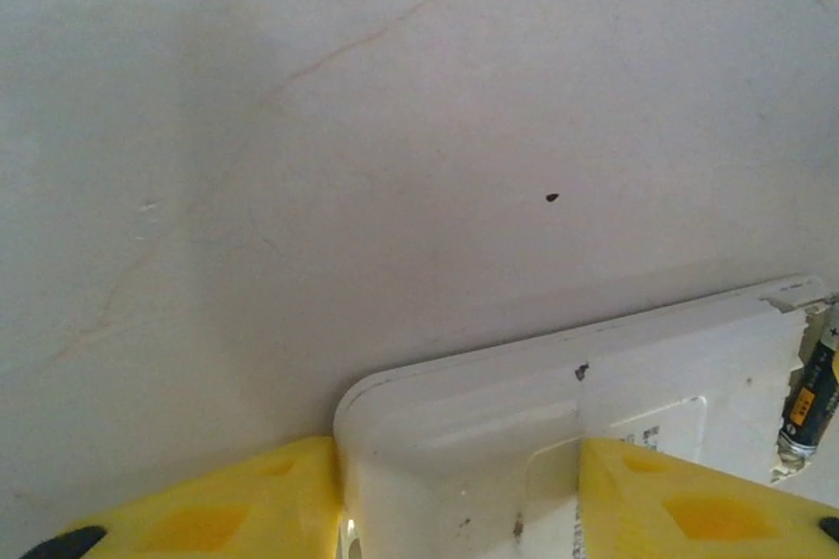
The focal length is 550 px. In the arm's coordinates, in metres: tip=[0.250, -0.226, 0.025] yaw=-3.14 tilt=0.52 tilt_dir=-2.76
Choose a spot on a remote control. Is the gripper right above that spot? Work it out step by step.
Remote control: pixel (478, 430)
Going straight down, the gripper lands at: (459, 466)
Offset right in the picture ≈ 0.000 m
Offset up in the picture ≈ 0.010 m
Picture right, in the arm's axes = (cos(yaw), sin(yaw)) = (cos(-3.14), sin(-3.14)) = (-1.000, -0.002)
Picture up, in the arm's axes = (-sin(yaw), cos(yaw)) = (0.002, -1.000)
Move = offset right * picture right + offset up * picture up = 0.000 * (-1.000, -0.002) + 0.010 * (0.002, -1.000) = (0.000, -0.010) m
Target = tip + move = (0.250, -0.226) + (0.000, -0.010) = (0.250, -0.236) m
Distance to move = sqrt(0.000^2 + (-0.010)^2) = 0.010 m
Lined up (within 0.02 m)? 0.010 < 0.02, so yes
